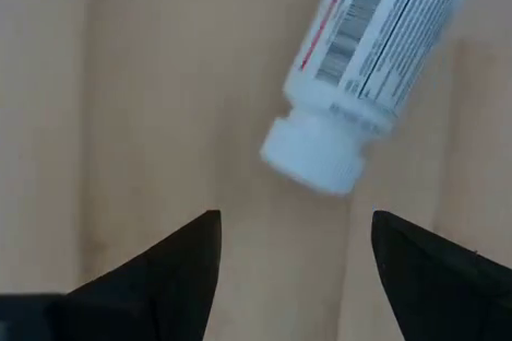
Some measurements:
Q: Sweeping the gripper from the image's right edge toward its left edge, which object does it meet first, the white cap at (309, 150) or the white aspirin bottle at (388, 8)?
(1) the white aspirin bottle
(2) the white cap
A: (1)
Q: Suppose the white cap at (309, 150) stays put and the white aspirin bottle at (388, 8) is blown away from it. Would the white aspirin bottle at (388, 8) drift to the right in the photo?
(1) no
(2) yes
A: (2)
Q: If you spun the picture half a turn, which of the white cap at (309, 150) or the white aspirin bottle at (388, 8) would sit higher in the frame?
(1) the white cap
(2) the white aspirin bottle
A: (1)
